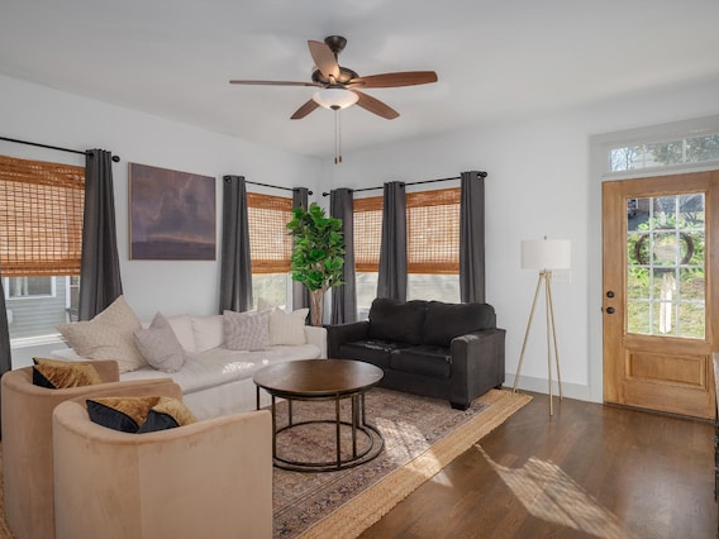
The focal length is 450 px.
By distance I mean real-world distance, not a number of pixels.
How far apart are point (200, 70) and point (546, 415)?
4.06m

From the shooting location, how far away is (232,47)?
3.08m

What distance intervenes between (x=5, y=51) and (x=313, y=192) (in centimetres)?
378

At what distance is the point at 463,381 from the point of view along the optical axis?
400cm

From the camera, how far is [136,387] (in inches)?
88.3

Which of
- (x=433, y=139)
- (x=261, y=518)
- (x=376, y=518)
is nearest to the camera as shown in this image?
(x=261, y=518)

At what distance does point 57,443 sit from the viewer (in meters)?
1.68

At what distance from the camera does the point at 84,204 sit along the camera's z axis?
398 centimetres

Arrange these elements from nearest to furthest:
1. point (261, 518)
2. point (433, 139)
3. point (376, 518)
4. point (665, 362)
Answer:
1. point (261, 518)
2. point (376, 518)
3. point (665, 362)
4. point (433, 139)

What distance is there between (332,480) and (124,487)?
156 centimetres

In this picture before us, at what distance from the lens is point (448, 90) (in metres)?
3.92

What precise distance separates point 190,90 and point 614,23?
321 cm

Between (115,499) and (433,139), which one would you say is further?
(433,139)

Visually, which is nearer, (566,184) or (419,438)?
(419,438)

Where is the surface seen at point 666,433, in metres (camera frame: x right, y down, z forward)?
(2.42, 1.30, 3.59)

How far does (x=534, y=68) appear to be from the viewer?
3498 mm

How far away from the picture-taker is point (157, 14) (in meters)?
2.67

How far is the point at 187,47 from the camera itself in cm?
308

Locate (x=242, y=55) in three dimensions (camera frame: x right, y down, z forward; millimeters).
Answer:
(-837, -1532, 3197)

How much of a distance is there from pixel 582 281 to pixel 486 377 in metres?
1.35

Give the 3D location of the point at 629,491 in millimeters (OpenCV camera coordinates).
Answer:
(1589, 1307, 2670)

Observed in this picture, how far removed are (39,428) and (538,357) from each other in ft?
14.1

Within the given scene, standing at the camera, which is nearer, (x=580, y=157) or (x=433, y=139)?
(x=580, y=157)
